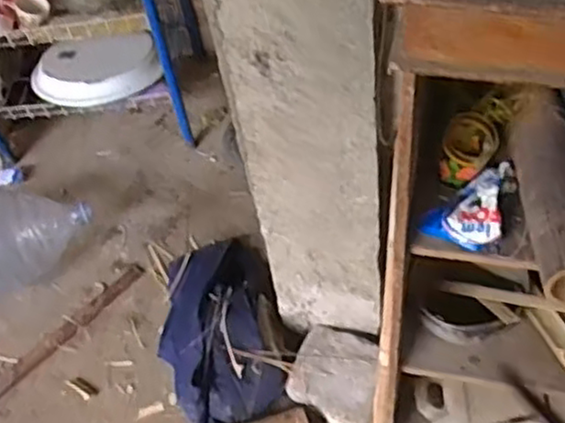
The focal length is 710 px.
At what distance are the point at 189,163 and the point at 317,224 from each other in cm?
84.7

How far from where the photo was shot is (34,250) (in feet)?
5.77

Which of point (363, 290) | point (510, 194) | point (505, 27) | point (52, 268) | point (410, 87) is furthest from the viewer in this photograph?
point (52, 268)

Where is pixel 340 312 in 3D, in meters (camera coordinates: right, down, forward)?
(0.125, 0.217, 1.533)

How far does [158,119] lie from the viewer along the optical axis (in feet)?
6.60

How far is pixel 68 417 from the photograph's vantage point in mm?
1584

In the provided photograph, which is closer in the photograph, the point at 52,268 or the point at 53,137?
the point at 52,268

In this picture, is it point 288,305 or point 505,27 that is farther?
point 288,305

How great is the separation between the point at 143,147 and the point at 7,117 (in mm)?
361

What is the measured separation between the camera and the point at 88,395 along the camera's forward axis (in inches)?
63.47

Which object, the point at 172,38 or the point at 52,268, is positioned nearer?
the point at 52,268

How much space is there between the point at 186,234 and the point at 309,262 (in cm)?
54.9

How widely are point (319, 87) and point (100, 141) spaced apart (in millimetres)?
1136

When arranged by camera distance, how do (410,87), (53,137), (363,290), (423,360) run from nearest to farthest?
(410,87), (423,360), (363,290), (53,137)

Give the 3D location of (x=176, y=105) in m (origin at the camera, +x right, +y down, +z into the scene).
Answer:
(-0.288, -0.290, 1.956)

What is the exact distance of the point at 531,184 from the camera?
86.6 centimetres

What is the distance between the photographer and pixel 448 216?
2.865ft

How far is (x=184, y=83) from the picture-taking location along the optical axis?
6.882ft

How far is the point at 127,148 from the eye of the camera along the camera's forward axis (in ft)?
6.71

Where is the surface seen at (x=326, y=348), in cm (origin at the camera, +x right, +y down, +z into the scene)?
(9.4, 29.2, 153.2)

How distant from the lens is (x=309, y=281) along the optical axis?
4.804 ft

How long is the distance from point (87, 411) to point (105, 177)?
0.72 metres

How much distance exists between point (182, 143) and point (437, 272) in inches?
43.93
